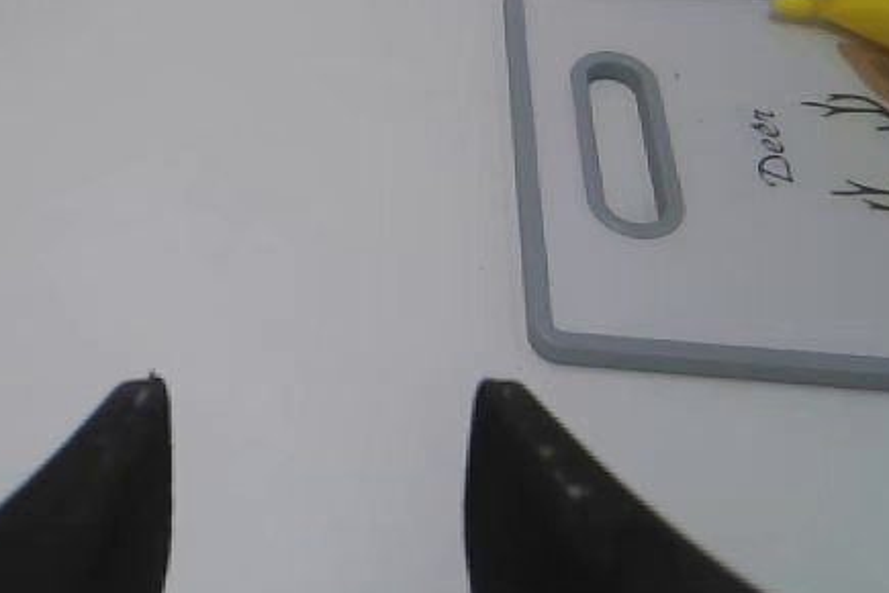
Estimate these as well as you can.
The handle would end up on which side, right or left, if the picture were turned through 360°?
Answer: right
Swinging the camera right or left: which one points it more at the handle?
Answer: right
